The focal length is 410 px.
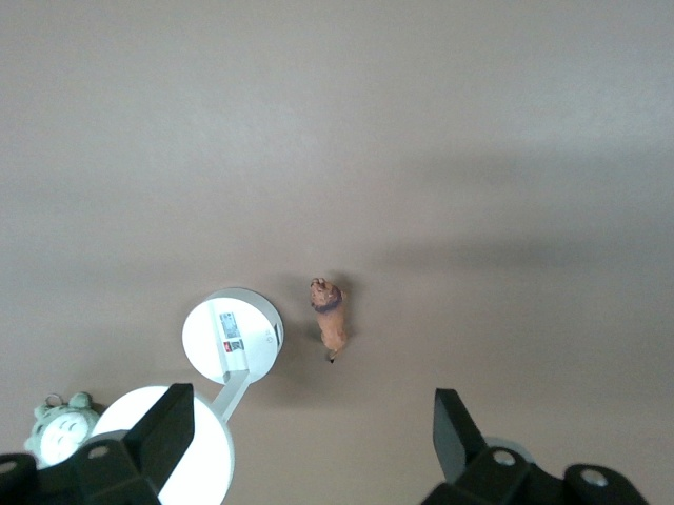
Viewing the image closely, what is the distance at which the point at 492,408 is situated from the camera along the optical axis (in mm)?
526

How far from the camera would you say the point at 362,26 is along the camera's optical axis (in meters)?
0.427

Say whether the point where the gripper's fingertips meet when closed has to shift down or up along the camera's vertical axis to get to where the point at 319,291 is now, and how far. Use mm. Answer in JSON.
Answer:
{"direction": "up", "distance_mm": 25}

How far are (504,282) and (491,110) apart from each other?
196 millimetres

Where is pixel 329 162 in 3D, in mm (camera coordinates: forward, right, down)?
(465, -13, -108)

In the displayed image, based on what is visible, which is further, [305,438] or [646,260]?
[305,438]

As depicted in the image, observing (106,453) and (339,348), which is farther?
(339,348)

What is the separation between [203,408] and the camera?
0.316 m

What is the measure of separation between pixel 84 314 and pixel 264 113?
0.359 metres

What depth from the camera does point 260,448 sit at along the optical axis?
57.1 centimetres

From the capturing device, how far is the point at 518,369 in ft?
1.674

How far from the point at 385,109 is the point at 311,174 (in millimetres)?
109

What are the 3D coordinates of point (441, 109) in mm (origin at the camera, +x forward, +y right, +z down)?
(441, 110, -160)

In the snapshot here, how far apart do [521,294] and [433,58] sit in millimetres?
286

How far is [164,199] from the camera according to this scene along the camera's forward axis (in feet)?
1.609

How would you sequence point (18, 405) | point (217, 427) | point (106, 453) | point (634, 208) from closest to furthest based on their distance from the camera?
point (106, 453) → point (217, 427) → point (634, 208) → point (18, 405)

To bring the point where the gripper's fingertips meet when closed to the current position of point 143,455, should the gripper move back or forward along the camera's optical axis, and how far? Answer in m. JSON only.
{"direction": "back", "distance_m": 0.050}

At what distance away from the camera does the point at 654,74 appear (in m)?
0.417

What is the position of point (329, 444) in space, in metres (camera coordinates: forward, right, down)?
(0.560, -0.015, 0.259)

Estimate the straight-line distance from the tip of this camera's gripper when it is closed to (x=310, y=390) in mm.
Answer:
396

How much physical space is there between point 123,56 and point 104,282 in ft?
0.902

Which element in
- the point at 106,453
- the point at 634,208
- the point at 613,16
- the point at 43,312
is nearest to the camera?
the point at 106,453

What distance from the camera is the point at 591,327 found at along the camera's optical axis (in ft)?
1.606

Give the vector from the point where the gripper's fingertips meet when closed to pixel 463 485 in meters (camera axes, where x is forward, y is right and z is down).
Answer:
(-0.075, 0.038, -0.012)

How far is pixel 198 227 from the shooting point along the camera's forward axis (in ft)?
1.629

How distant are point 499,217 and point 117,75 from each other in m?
0.463

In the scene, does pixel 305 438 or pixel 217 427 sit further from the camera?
pixel 305 438
